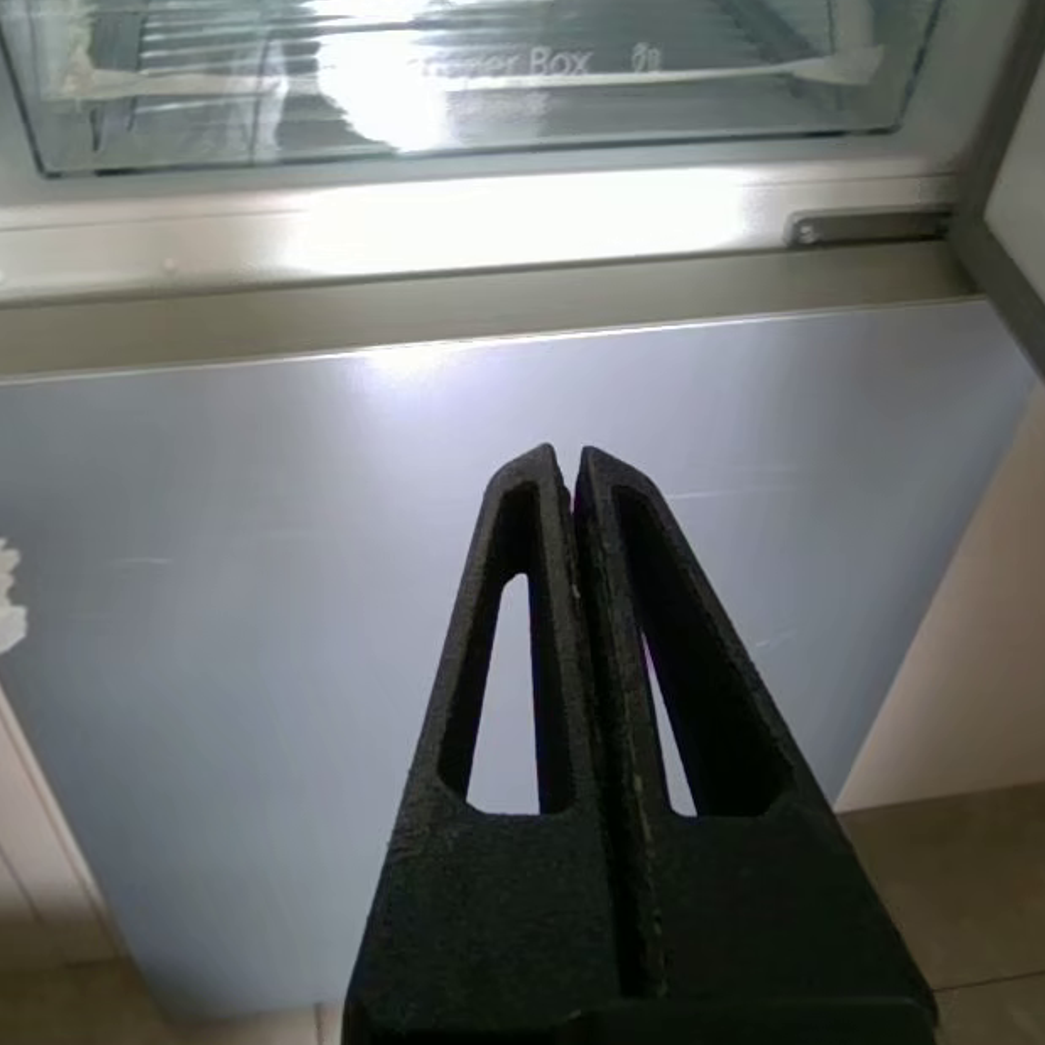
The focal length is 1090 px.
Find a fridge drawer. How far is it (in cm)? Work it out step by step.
Location: (439, 61)
Edge pixels: (2, 42), (925, 42)
Size in pixels = 925 - 2 = 923 px
True size ≈ 44.1 cm
Depth = focal length * true size / size in pixels = 1090 * 44.1 / 923 = 52.1 cm
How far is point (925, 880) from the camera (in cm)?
118.7
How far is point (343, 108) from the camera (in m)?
0.538
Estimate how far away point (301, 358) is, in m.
0.527
